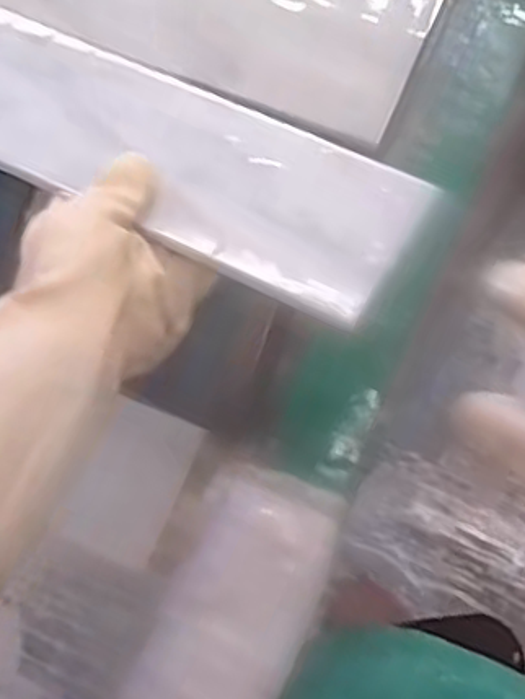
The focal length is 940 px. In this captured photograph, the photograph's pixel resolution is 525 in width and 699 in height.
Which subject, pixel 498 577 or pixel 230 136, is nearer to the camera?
pixel 230 136

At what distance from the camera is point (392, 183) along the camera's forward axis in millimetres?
495

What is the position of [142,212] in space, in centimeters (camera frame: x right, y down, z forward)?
(-6.2, -7.1, 49.2)

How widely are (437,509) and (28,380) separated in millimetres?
941

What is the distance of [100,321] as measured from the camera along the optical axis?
0.421m

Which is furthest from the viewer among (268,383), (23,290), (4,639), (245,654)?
(4,639)

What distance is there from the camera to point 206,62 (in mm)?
650

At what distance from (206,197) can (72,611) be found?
84.6 centimetres

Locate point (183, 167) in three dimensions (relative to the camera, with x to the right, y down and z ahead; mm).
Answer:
(-43, -99, 511)

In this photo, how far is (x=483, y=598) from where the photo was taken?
1217 mm

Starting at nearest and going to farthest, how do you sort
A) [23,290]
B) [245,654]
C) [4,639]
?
[23,290] < [245,654] < [4,639]

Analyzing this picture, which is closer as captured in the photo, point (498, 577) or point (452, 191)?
point (452, 191)

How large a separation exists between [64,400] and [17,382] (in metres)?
0.021

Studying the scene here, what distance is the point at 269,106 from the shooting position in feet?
2.094

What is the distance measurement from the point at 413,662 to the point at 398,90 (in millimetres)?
366

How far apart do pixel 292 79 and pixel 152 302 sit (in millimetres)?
251

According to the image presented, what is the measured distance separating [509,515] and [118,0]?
85.7 cm

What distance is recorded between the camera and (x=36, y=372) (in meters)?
0.399

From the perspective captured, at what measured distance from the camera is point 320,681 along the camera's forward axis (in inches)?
20.70

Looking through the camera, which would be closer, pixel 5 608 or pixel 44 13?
pixel 44 13

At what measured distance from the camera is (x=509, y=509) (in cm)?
123.9

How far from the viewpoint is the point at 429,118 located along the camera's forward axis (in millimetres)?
646

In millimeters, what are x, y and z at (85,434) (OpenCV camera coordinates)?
(-77, 37, 414)
